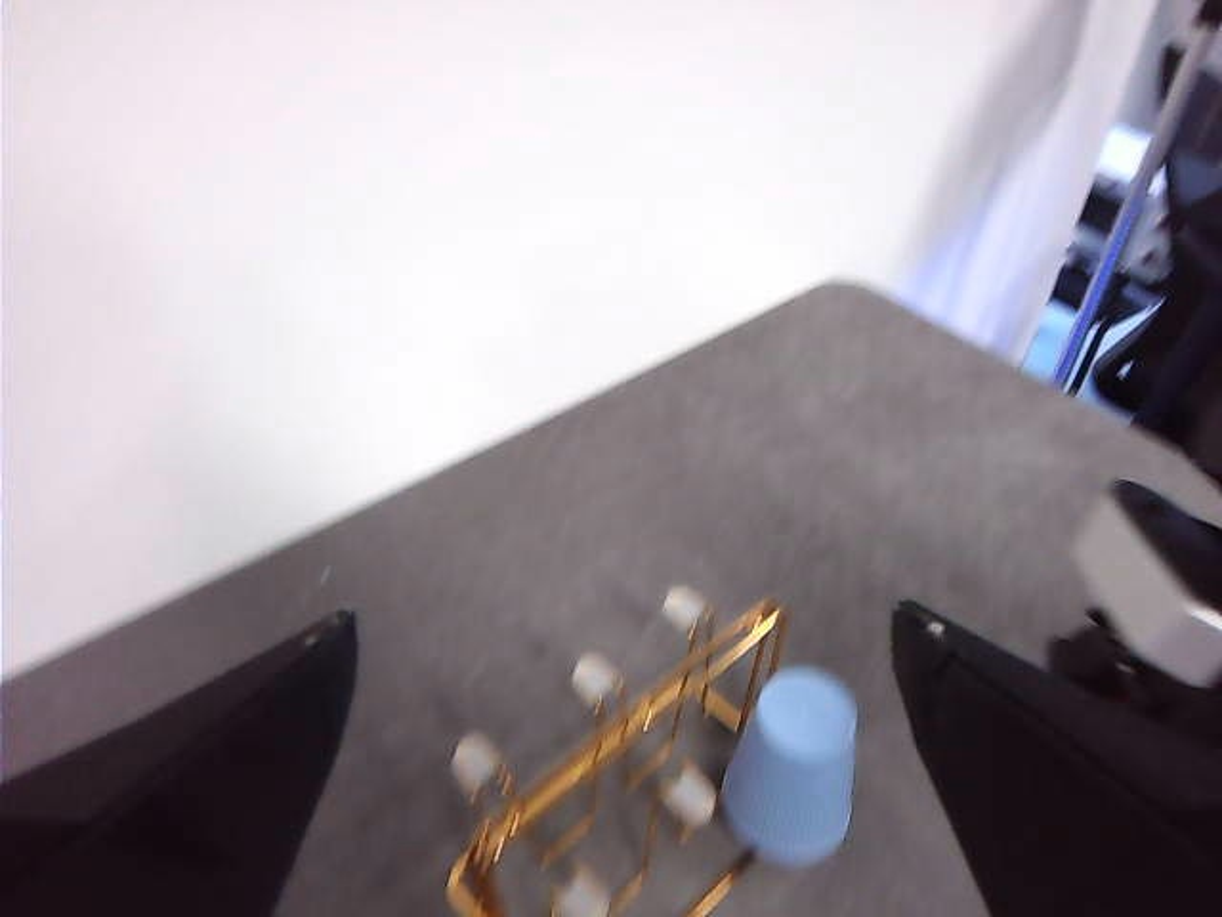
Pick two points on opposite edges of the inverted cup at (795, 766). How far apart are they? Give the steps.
True size ≈ 7.3 cm
Edges: (733, 751), (854, 781)
Size in the image = sqrt((854 - 733)^2 + (781 - 751)^2) = 125 px
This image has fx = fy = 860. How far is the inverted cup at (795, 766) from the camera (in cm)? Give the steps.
Distance from the camera = focal length * true size / size in the image = 860 * 7.3 / 125 = 50.2 cm
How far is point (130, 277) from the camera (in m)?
0.582
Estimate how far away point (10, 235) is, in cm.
52.3
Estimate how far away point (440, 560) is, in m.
0.785
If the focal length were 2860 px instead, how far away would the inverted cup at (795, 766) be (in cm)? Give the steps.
Distance from the camera = focal length * true size / size in the image = 2860 * 7.3 / 125 = 167.0 cm
